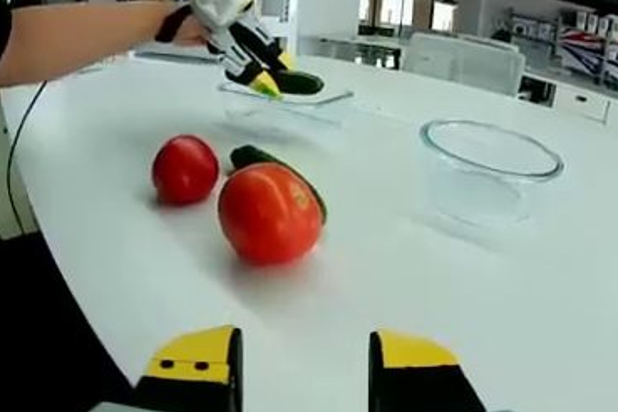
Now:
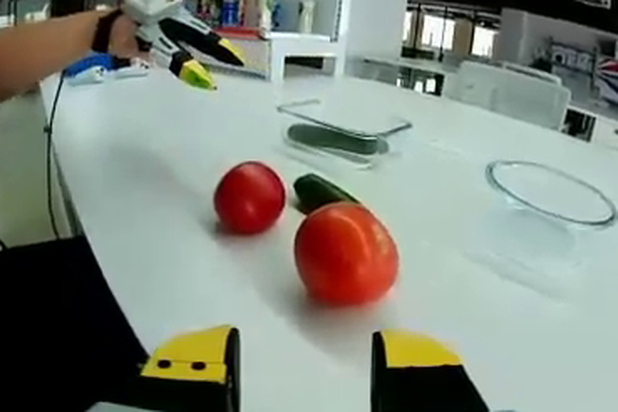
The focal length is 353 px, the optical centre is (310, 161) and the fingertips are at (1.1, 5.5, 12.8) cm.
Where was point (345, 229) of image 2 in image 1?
[263, 187]
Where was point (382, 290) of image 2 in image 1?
[305, 246]
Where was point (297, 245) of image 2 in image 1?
[220, 207]
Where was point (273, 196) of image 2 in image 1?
[207, 166]
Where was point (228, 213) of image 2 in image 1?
[165, 186]
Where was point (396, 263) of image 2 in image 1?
[318, 219]
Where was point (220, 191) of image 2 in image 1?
[157, 165]
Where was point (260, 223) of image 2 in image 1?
[195, 193]
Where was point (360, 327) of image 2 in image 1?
[287, 286]
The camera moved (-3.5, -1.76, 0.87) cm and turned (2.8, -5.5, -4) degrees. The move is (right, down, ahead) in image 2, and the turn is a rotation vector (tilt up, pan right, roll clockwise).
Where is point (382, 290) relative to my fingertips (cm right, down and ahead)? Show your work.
In image 1: (305, 246)
Lens distortion: too large to triangulate
Depth ~ 23.1 cm
Right of the camera ~ 5.0 cm
Down from the camera ~ 9.0 cm
From the fingertips = (right, down, depth) - fingertips = (5.0, 9.0, 23.1) - (1.1, 5.5, 12.8) = (3.9, 3.5, 10.3) cm
If I closed now, would that point be between the fingertips? no
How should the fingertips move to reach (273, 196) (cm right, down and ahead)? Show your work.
In image 1: (207, 166)
Lens distortion: too large to triangulate
Depth ~ 33.1 cm
Right of the camera = (x - centre x) * depth / focal length = (273 - 310) * 33.1 / 353 = -3.5 cm
Down from the camera = (y - centre y) * depth / focal length = (196 - 161) * 33.1 / 353 = 3.3 cm
From the fingertips = (right, down, depth) - fingertips = (-3.5, 3.3, 33.1) - (1.1, 5.5, 12.8) = (-4.6, -2.2, 20.3) cm
If I closed now, would that point be between the fingertips? no
